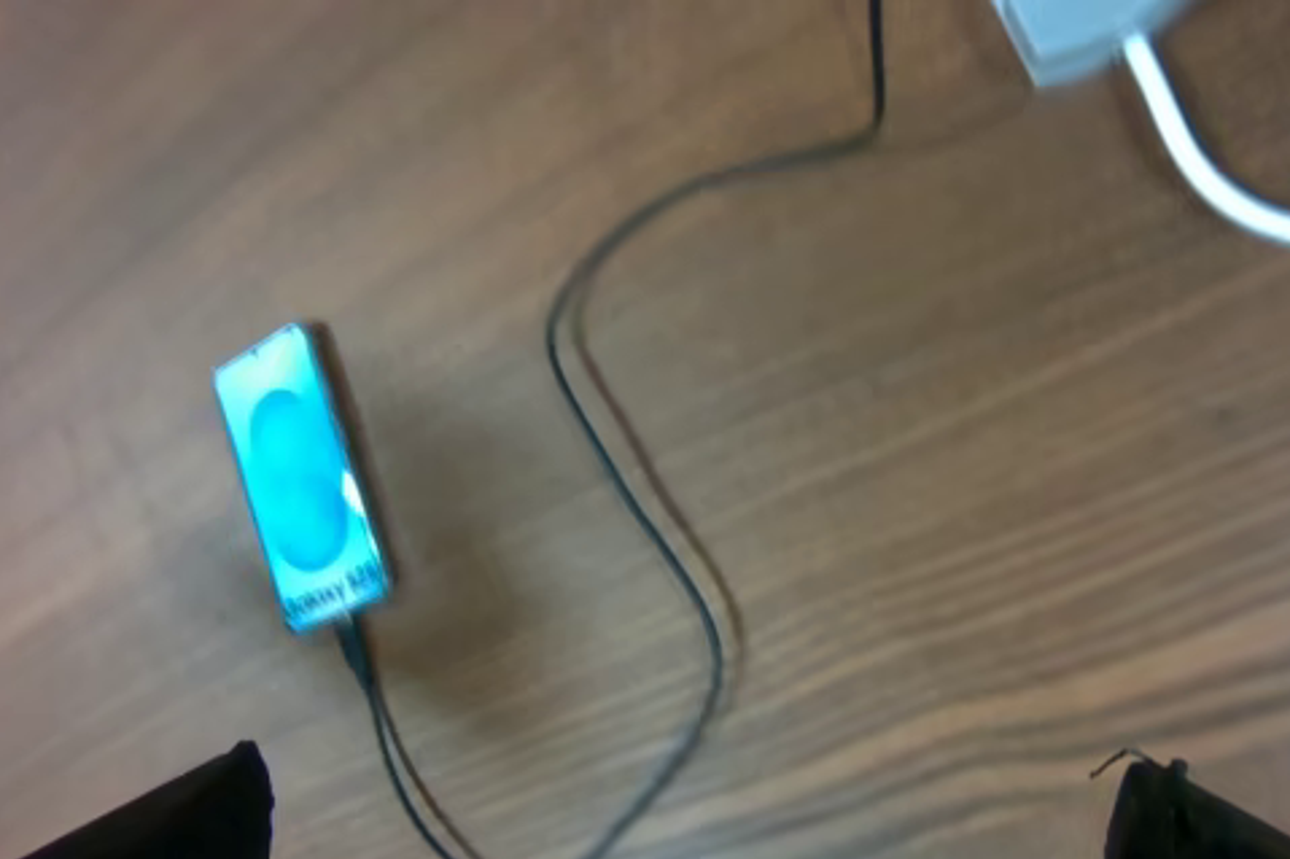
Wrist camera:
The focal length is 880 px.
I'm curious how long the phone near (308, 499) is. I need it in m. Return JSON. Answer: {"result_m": 0.145}
